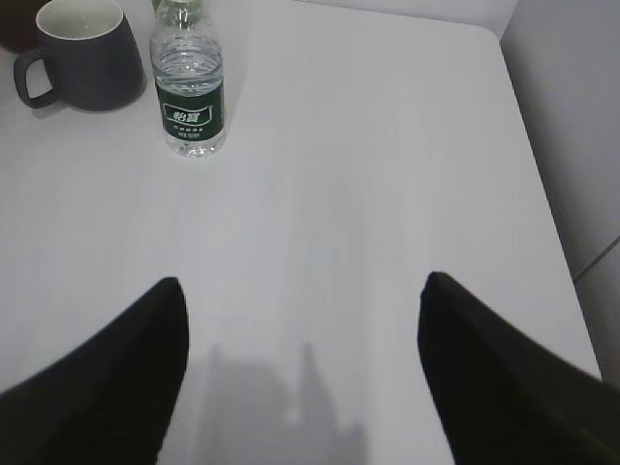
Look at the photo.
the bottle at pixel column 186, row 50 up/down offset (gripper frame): up by 37 millimeters
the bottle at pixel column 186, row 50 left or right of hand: left
